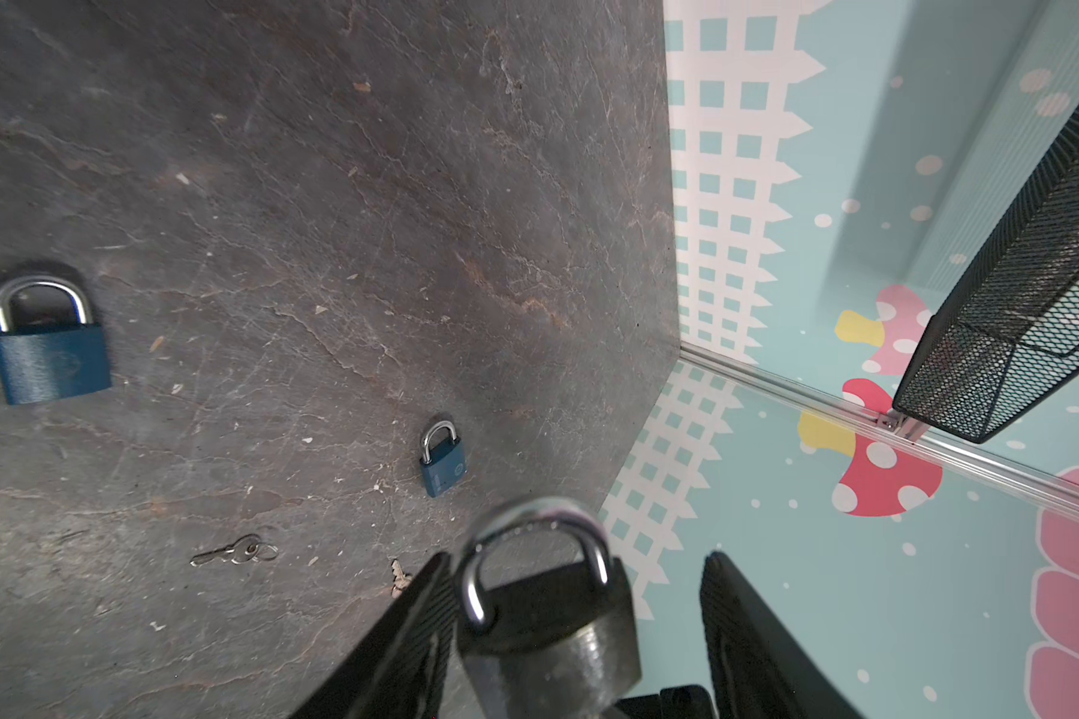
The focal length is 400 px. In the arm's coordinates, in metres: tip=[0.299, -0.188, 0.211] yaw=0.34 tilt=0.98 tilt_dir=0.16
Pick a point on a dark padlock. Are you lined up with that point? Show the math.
Dark padlock: pixel (549, 636)
Going straight down, the gripper lands at: (573, 579)
Gap right in the picture ≈ -0.018 m
Gap up in the picture ≈ 0.019 m, after correcting for the viewing angle (in raw pixels, the point is below the landing spot)
Picture right, in the arm's axes = (cos(yaw), sin(yaw)) = (cos(0.34), sin(0.34)) = (0.943, 0.333)
Picture up, in the arm's axes = (-sin(yaw), cos(yaw)) = (-0.333, 0.943)
Move = gap right × picture right + gap up × picture up = -0.018 × (0.943, 0.333) + 0.019 × (-0.333, 0.943) = (-0.023, 0.012) m
Target = tip + move = (0.299, -0.188) + (-0.023, 0.012) = (0.276, -0.176) m
Length of the move = √((-0.023)² + 0.012²) = 0.026 m
Lined up (within 0.02 m)? 0.026 ≥ 0.02, so no
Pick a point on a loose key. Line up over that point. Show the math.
Loose key: pixel (235, 552)
Going straight down, the gripper lands at: (573, 579)
Gap right in the picture ≈ -0.044 m
Gap up in the picture ≈ -0.124 m, after correcting for the viewing angle (in raw pixels, the point is above the landing spot)
Picture right, in the arm's axes = (cos(yaw), sin(yaw)) = (cos(0.34), sin(0.34)) = (0.943, 0.333)
Picture up, in the arm's axes = (-sin(yaw), cos(yaw)) = (-0.333, 0.943)
Move = gap right × picture right + gap up × picture up = -0.044 × (0.943, 0.333) + (-0.124) × (-0.333, 0.943) = (0.000, -0.132) m
Target = tip + move = (0.299, -0.188) + (0.000, -0.132) = (0.299, -0.320) m
Length of the move = √(0.000² + (-0.132)²) = 0.132 m
Lined up already (within 0.02 m)? 0.132 ≥ 0.02, so no
